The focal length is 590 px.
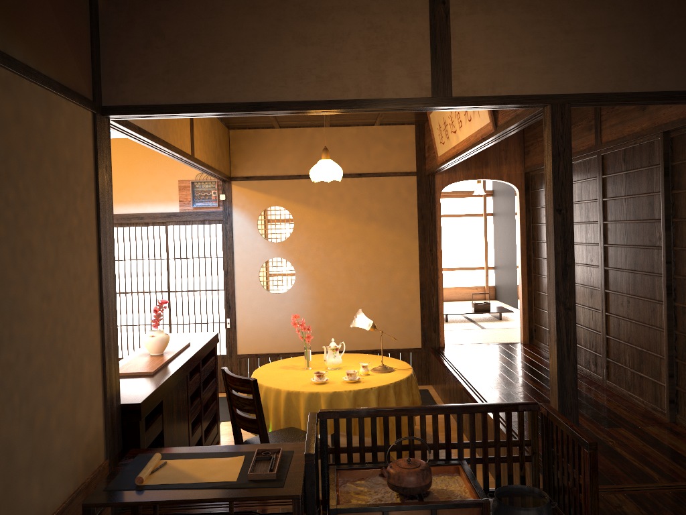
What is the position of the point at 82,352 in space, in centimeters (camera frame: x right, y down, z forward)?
(-117, 50, 266)

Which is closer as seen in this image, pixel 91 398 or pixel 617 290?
pixel 91 398

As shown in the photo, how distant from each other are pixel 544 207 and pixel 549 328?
3648mm

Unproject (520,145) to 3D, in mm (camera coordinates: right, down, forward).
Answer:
(2064, -1099, 6916)

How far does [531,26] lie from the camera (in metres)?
3.00

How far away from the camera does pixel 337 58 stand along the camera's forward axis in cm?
298

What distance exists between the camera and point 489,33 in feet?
9.84

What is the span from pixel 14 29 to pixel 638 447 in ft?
12.9

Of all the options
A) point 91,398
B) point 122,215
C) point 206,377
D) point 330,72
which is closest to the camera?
point 91,398

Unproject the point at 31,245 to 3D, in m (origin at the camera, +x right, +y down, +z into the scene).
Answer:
(-1.18, 0.02, 2.24)

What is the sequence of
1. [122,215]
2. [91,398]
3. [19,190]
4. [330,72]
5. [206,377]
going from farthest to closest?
[122,215] → [206,377] → [330,72] → [91,398] → [19,190]

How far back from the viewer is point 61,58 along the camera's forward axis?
255 centimetres

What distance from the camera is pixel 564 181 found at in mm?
3011

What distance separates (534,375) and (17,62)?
4.85m

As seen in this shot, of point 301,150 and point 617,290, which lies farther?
point 301,150

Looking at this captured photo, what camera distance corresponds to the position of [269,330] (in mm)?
6882

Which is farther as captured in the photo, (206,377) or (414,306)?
(414,306)

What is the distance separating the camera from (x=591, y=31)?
3.01 m

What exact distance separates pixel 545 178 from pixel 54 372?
2484mm

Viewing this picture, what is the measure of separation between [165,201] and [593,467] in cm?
554

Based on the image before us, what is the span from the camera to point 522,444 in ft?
9.82

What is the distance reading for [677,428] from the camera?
3.97 m

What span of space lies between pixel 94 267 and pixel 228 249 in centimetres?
402
